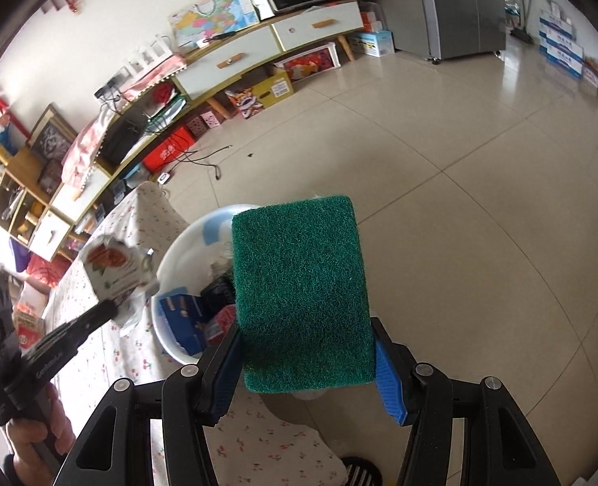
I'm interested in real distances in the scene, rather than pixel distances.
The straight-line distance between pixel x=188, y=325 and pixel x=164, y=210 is 13.7 inches.
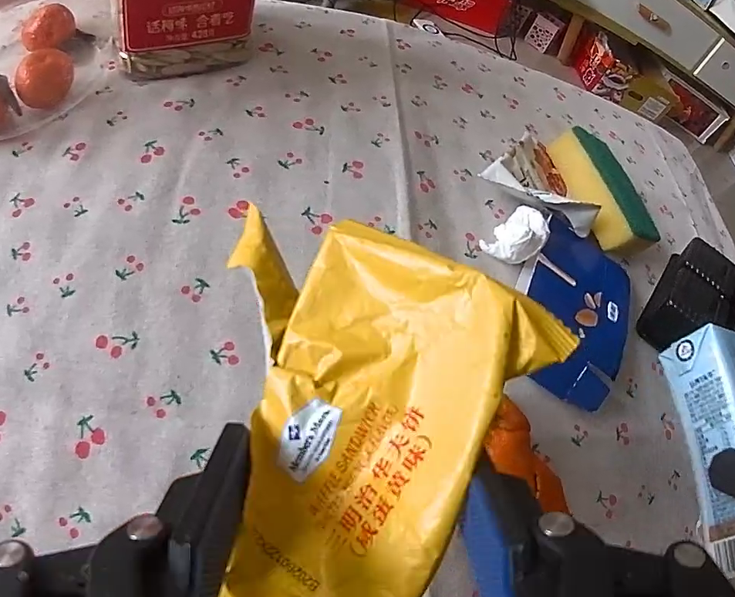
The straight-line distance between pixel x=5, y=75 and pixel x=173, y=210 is 5.9 inches.
